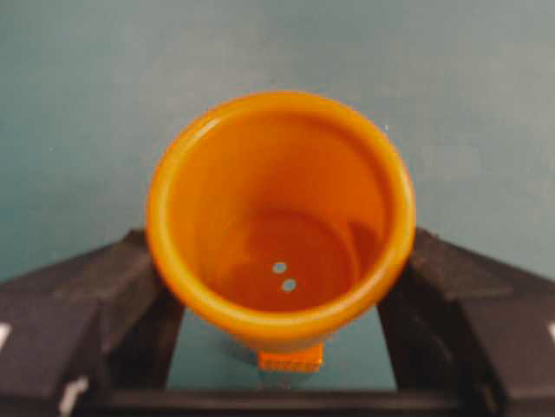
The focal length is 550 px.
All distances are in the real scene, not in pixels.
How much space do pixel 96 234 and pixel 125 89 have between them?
0.085m

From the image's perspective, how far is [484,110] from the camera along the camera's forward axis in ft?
0.963

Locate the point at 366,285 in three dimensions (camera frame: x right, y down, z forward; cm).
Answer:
(1.9, 1.5, 10.4)

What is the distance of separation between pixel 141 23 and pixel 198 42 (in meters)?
0.036

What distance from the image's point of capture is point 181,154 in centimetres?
11.9

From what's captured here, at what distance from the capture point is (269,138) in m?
0.133

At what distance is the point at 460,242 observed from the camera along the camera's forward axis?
26.0cm

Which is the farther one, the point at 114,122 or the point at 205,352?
the point at 114,122

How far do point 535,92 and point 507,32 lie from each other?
0.044 metres

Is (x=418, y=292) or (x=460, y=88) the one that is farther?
(x=460, y=88)

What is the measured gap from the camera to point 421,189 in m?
0.272

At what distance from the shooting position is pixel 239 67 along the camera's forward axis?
11.98 inches

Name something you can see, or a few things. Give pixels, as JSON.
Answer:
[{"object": "tiny ridged orange block", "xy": [290, 358]}]

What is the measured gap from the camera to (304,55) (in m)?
0.309

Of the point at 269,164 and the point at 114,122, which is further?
the point at 114,122

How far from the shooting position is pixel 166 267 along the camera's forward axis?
0.345ft

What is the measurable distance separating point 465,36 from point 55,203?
24.2 cm

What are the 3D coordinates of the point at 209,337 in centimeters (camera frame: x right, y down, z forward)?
(-2.5, 5.7, 23.7)
